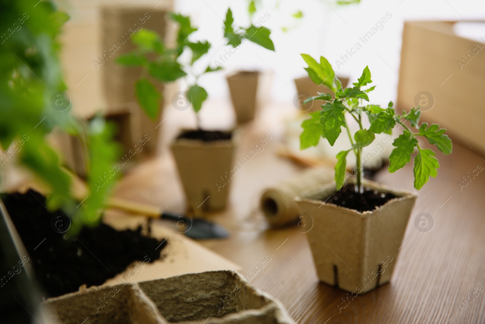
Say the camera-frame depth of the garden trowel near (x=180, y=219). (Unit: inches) It's roughly 26.0 inches from the lens.
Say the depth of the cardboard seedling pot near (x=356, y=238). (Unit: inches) It's roughly 19.5 inches from the lens.
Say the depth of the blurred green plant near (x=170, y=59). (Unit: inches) It's roughly 25.0 inches from the lens.
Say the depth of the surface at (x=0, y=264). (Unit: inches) It's roughly 13.7 inches from the lens.
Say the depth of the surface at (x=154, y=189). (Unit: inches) It's roughly 30.3 inches from the lens.
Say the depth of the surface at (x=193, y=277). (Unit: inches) It's roughly 16.9 inches from the lens.
